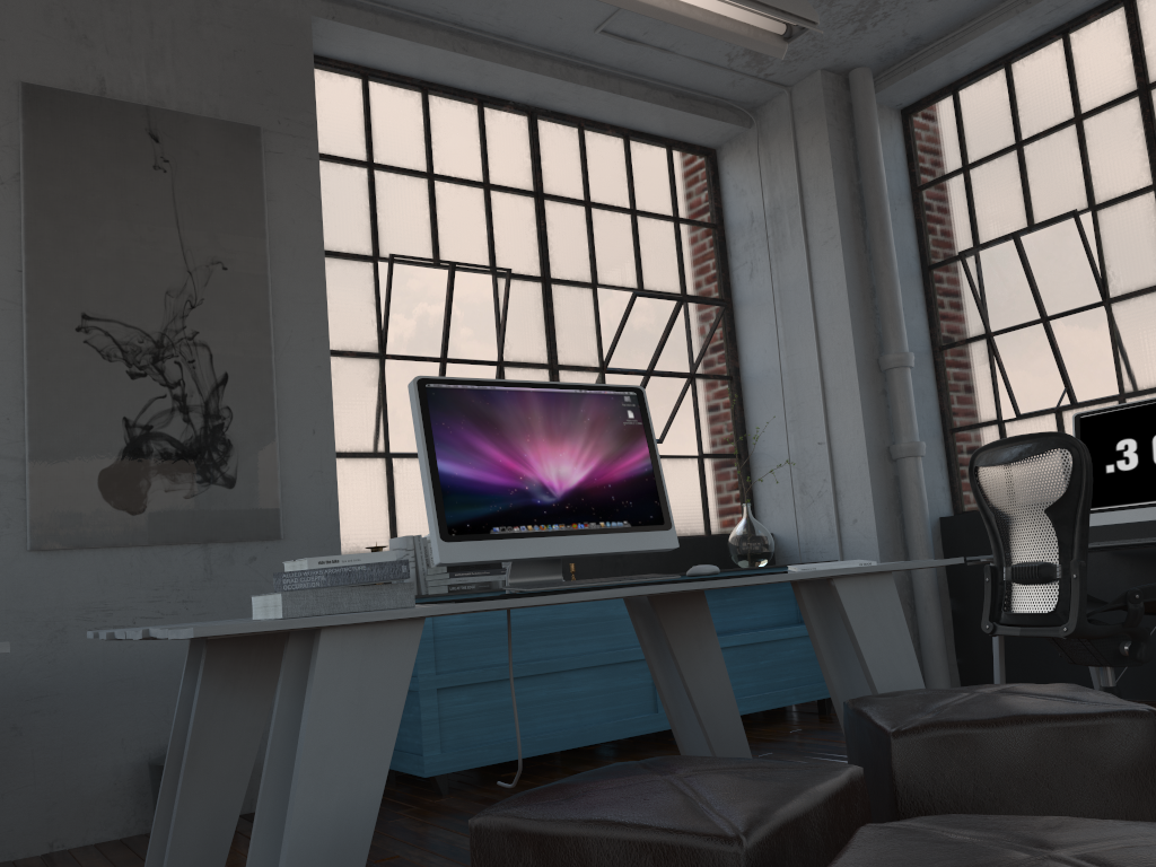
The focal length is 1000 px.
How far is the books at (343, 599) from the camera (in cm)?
203.2
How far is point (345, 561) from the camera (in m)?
2.029
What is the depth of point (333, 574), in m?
2.004
